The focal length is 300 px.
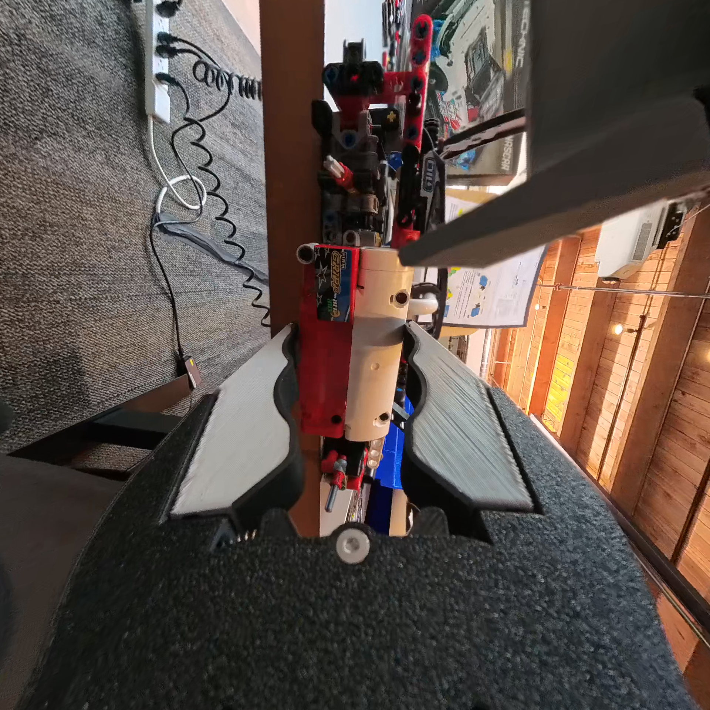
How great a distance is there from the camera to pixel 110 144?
70.7 centimetres

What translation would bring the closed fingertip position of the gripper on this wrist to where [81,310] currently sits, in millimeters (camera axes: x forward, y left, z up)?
(522, 618, 87)

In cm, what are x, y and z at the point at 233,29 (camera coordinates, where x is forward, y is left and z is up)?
(108.6, 44.4, 118.8)

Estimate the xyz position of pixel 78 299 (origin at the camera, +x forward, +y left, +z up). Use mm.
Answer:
(668, 619, 124)

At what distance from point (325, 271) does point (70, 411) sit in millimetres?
846

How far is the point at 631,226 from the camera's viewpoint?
2.625 metres

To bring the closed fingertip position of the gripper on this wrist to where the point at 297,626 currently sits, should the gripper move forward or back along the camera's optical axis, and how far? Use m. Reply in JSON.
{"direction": "back", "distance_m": 0.110}

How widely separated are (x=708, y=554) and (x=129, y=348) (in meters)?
4.505

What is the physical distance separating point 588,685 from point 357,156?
15.9 centimetres

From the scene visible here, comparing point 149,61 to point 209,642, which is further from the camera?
point 149,61

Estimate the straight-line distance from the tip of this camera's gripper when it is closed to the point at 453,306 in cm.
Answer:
66.5

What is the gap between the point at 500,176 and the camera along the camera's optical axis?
2.183ft

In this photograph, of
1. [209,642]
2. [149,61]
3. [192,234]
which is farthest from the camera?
[192,234]

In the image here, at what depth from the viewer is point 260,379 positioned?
0.317ft

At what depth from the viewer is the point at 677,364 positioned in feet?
9.858

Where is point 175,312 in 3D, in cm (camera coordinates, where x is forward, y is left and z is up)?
(94.8, 57.1, 13.6)

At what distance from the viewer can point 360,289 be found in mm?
127

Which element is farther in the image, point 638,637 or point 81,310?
point 81,310

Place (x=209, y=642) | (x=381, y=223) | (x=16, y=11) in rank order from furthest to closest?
(x=16, y=11), (x=381, y=223), (x=209, y=642)

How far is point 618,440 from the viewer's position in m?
3.689

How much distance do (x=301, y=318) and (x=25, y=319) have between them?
757 mm

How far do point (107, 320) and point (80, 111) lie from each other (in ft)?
1.472

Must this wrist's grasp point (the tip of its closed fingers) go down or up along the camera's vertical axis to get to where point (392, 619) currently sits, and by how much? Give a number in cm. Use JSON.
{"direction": "down", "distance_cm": 5.2}

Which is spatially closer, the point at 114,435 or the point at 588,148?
the point at 588,148

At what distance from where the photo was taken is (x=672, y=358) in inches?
118.13

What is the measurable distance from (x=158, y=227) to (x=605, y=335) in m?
5.277

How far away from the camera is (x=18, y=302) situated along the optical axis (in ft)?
1.852
